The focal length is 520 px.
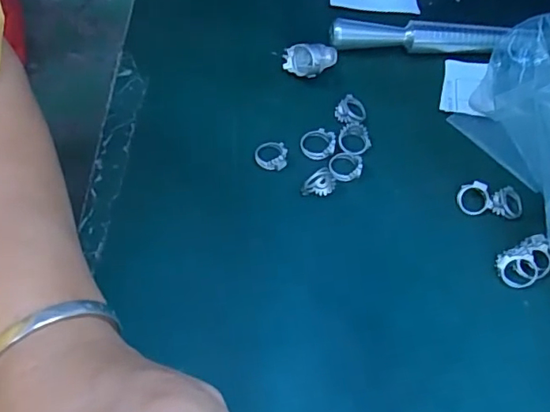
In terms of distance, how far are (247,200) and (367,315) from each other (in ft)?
0.339

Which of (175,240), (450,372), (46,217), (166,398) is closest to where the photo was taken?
(166,398)

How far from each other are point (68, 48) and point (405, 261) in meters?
1.297

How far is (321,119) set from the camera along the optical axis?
362mm

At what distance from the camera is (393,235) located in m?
0.327

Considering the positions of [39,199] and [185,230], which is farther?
[185,230]

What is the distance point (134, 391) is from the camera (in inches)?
6.43

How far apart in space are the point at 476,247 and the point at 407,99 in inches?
4.83

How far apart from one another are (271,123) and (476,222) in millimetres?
151

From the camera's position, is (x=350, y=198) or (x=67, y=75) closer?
(x=350, y=198)

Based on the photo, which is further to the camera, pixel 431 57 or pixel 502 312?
pixel 431 57

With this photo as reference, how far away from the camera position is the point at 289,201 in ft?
1.094

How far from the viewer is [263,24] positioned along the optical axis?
407 mm

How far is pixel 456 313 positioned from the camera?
305mm

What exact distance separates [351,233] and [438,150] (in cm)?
9.2

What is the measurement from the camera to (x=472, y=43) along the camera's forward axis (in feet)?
1.287

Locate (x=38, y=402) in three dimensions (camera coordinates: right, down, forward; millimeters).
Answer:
(-75, 63, 165)

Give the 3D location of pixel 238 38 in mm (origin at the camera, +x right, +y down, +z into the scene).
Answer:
(-28, -130, 401)

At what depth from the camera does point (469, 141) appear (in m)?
0.363

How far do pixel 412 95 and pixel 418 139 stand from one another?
4.0 cm

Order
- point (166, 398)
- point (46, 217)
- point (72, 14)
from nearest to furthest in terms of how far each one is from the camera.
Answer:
point (166, 398) < point (46, 217) < point (72, 14)

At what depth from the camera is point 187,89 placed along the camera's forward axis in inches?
14.84

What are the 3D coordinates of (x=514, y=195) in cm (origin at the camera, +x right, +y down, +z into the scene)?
(15.8, -0.7, 34.2)
